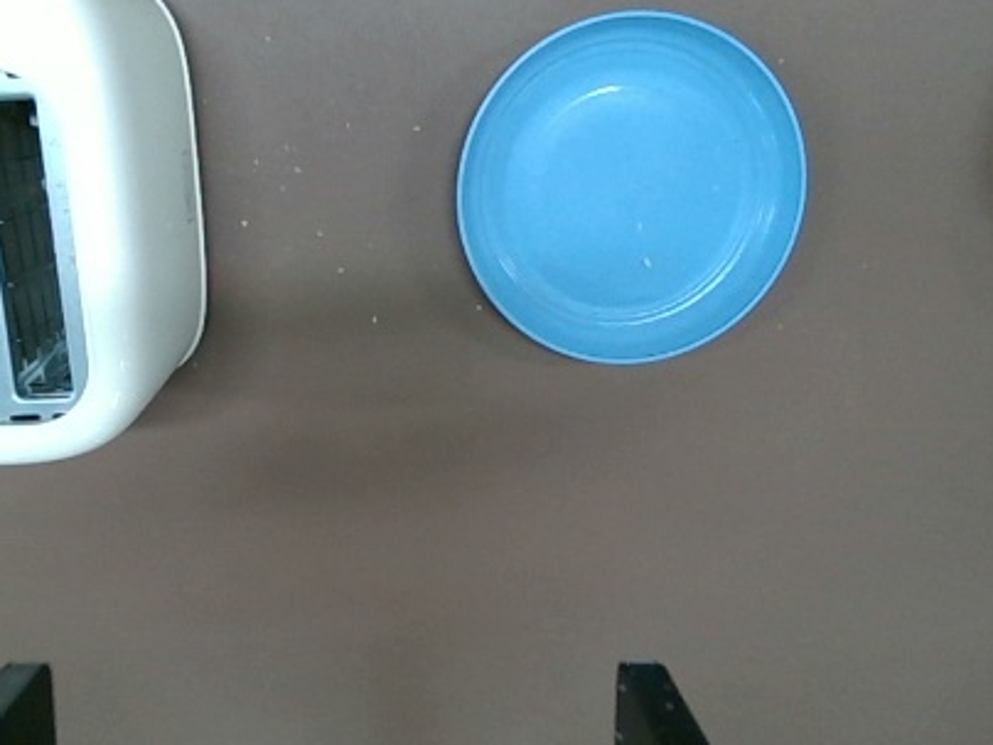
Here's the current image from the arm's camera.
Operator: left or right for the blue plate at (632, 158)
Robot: To center on the blue plate, the arm must translate right.
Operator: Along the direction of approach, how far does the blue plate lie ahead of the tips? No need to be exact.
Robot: Only counting the approach direction, the blue plate is forward of the fingertip plane by 399 mm.
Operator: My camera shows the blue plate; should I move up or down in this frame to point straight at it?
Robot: To face the blue plate head-on, the arm should shift in its camera frame up.
